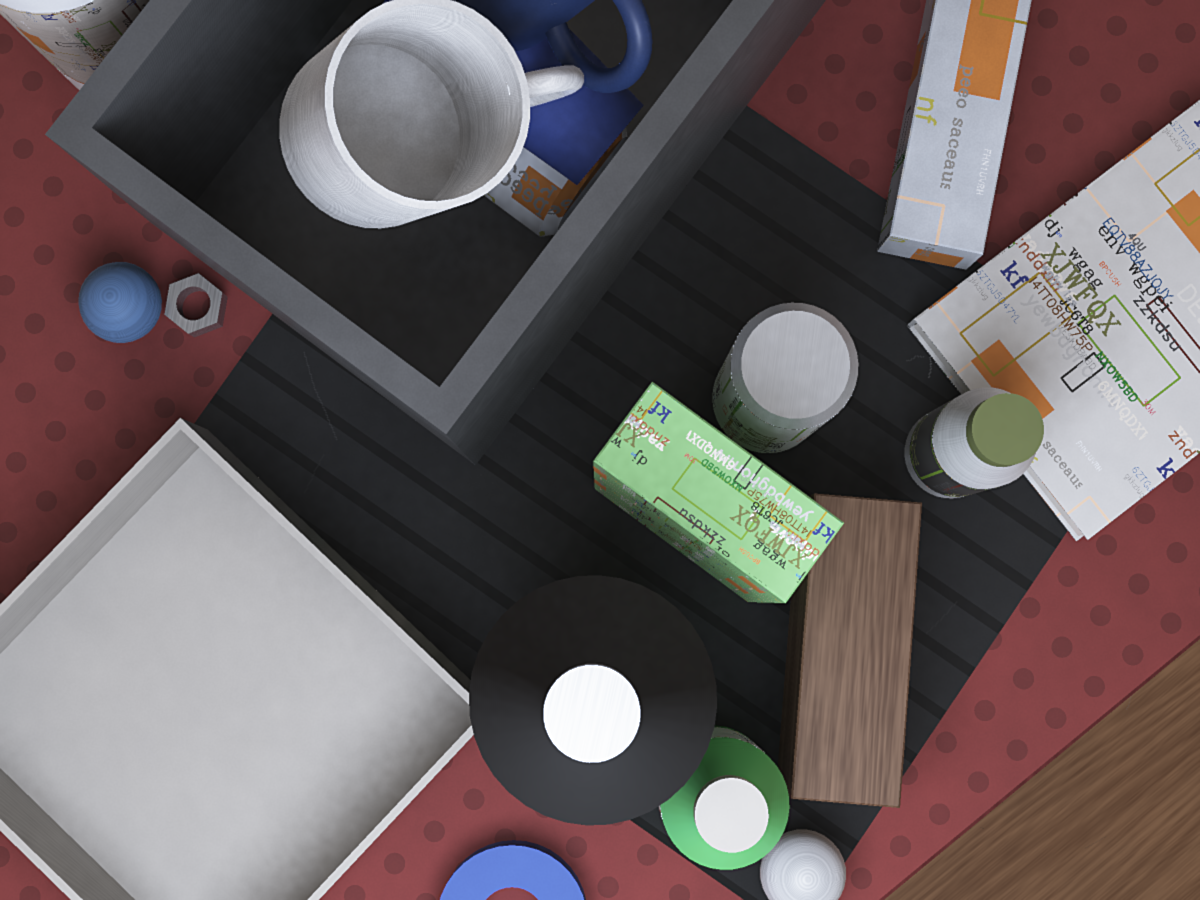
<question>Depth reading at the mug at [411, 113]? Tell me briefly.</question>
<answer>Roughly 30.7 in from the viewpoint.</answer>
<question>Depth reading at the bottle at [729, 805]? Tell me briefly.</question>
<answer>Roughly 29.6 in from the viewpoint.</answer>
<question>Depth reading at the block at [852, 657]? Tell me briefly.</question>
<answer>Roughly 32.1 in from the viewpoint.</answer>
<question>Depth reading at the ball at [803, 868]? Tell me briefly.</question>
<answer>Roughly 33.0 in from the viewpoint.</answer>
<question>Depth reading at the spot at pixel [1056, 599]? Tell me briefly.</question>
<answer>Roughly 34.9 in from the viewpoint.</answer>
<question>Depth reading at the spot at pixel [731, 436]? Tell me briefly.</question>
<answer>Roughly 34.6 in from the viewpoint.</answer>
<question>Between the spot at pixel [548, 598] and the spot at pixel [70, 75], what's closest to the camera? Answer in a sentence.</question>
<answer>It looks like the spot at pixel [548, 598] is nearer.</answer>
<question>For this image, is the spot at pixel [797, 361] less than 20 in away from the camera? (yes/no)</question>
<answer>No.</answer>
